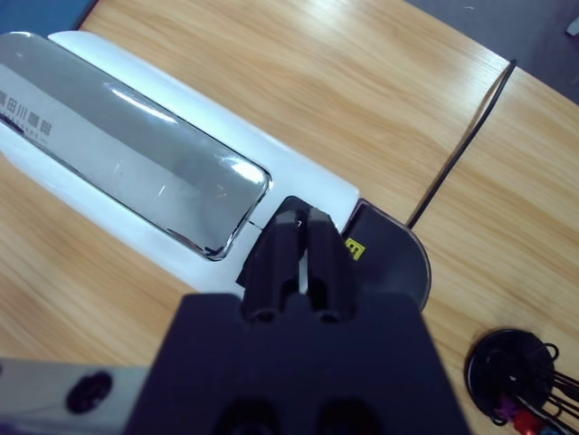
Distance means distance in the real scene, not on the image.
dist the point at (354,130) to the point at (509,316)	30.2cm
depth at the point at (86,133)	13.0cm
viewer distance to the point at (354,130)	35.0cm
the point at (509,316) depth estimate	32.7cm
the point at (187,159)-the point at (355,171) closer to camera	the point at (187,159)
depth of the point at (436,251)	33.5cm
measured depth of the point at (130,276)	34.2cm
